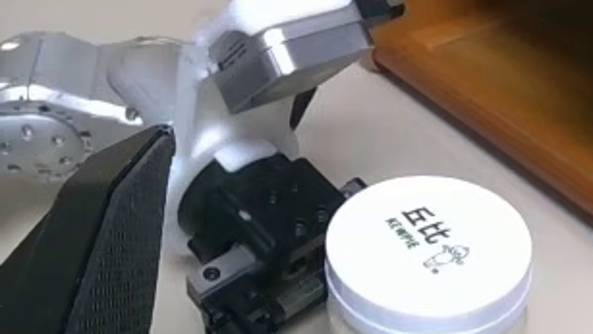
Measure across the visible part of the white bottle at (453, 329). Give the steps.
Actual span ≈ 5.0 cm
Edge pixels: (331, 329), (524, 329)
Span in pixels = 524 - 331 = 193 px
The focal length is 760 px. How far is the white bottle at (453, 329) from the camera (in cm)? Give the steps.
Depth = focal length * actual span / span in pixels = 760 * 5.0 / 193 = 19.7 cm
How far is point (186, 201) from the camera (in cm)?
26.7
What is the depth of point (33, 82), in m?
0.289
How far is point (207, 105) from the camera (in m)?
0.244
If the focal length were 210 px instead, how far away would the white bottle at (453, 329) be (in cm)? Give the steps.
Depth = focal length * actual span / span in pixels = 210 * 5.0 / 193 = 5.4 cm
